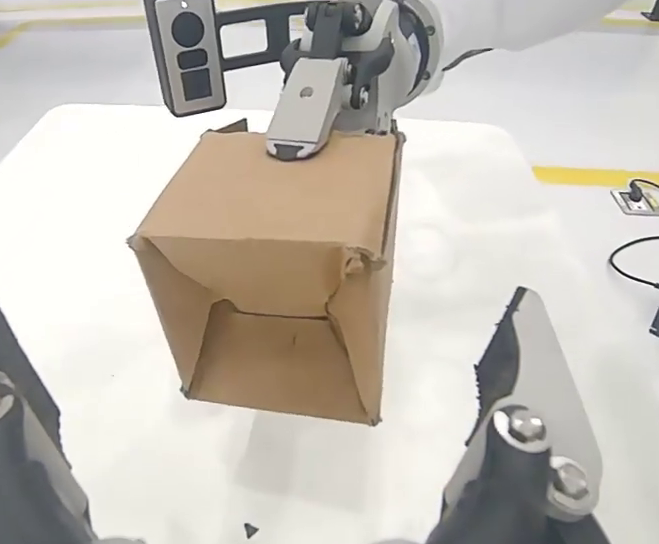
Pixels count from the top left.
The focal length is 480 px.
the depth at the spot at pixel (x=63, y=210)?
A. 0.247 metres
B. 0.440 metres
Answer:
B
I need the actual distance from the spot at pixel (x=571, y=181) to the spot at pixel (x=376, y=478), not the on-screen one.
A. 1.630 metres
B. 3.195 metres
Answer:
A
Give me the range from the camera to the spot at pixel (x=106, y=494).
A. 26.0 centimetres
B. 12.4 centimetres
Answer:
A
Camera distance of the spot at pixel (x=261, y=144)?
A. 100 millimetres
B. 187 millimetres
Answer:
B
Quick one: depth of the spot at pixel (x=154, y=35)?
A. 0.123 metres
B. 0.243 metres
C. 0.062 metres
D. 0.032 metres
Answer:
B
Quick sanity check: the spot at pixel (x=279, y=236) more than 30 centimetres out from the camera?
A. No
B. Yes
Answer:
A
